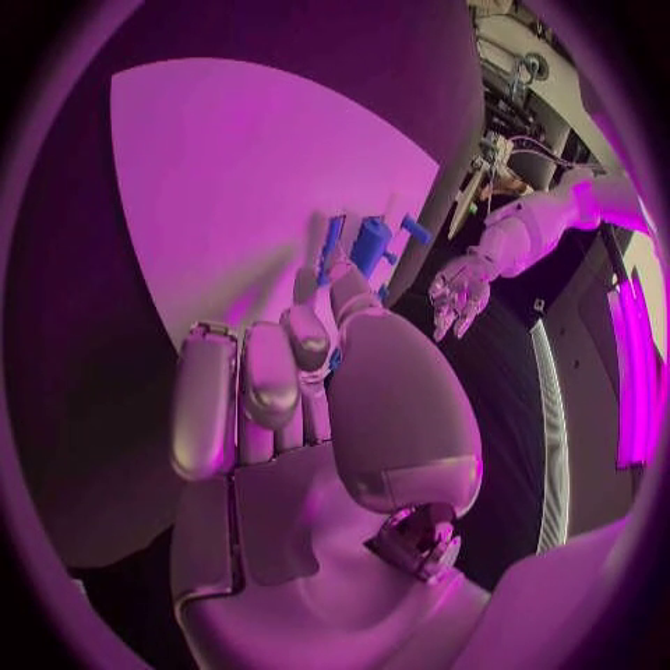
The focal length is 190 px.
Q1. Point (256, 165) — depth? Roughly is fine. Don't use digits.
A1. Seventy-eight millimetres.

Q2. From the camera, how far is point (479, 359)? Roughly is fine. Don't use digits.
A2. One thousand one hundred ninety-eight millimetres.

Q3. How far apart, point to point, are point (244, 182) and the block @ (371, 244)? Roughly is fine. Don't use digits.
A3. One hundred twelve millimetres.

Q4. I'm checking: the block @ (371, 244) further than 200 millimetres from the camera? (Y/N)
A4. N.

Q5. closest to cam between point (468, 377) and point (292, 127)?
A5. Point (292, 127).

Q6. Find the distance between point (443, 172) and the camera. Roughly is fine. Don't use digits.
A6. Two hundred ninety-two millimetres.

